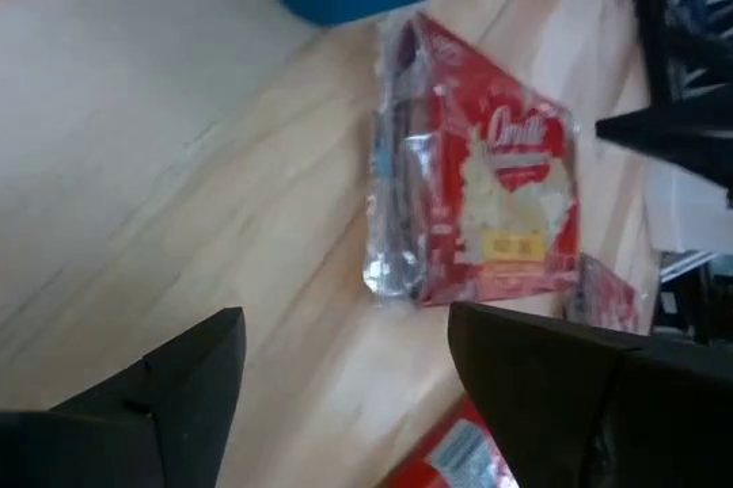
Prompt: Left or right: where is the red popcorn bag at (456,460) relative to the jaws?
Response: right

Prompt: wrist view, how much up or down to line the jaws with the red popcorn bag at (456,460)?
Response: down 83 mm

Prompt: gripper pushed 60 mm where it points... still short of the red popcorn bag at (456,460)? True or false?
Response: false

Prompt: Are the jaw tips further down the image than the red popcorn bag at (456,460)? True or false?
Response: false

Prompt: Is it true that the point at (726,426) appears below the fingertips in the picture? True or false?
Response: true

